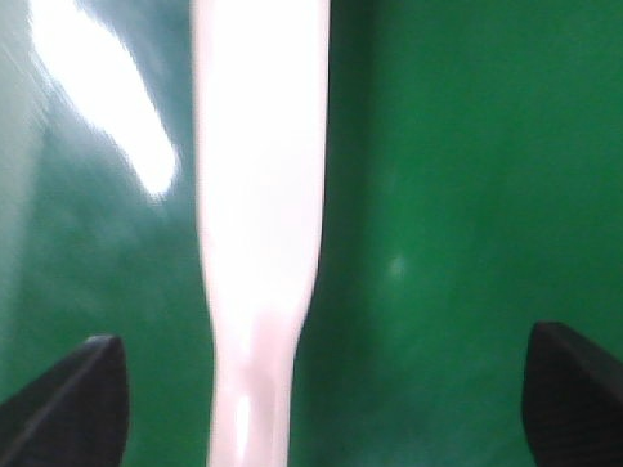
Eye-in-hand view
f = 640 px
Which is the more faraway one, the spot at <214, 9> or the spot at <581, 48>?
the spot at <581, 48>
Give me the depth of the spot at <191, 156>.
25.0 cm
How far is the spot at <171, 134> from where the picture was taken?
25.0 cm
Could you tell me how far apart the spot at <605, 358> and the spot at <171, 134> really are?
19.0 cm
What's the camera depth reading for the spot at <534, 63>?
24.7 cm
